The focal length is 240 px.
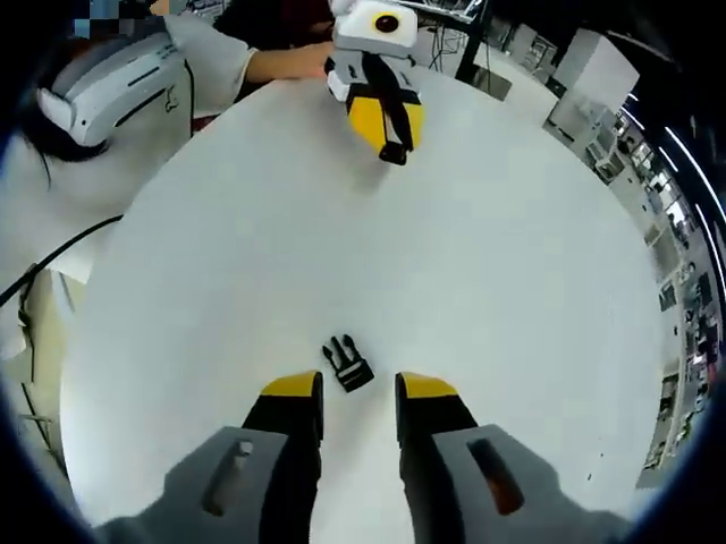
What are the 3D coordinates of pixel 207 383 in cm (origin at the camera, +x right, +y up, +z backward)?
(-9.8, -7.2, -11.7)

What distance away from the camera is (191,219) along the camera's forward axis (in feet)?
0.529

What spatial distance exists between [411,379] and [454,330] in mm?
71

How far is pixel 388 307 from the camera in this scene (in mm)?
156

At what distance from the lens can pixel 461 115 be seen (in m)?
0.300

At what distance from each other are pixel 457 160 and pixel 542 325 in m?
0.197

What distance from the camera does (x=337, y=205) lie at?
0.184m

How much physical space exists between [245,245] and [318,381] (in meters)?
0.112

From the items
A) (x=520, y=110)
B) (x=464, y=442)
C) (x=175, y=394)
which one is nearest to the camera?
(x=464, y=442)

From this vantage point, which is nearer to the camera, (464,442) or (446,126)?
(464,442)

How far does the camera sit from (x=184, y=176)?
0.586 ft

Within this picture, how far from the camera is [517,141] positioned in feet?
1.007

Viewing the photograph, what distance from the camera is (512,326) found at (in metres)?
0.162

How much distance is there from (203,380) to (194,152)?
9.13 inches

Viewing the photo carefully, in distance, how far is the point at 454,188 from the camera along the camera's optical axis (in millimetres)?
214

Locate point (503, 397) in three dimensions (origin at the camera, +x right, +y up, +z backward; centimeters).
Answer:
(10.6, -9.4, -13.8)

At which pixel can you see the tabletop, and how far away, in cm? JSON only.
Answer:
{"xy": [511, 260], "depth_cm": 18.9}

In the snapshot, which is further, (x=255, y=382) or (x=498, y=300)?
(x=498, y=300)
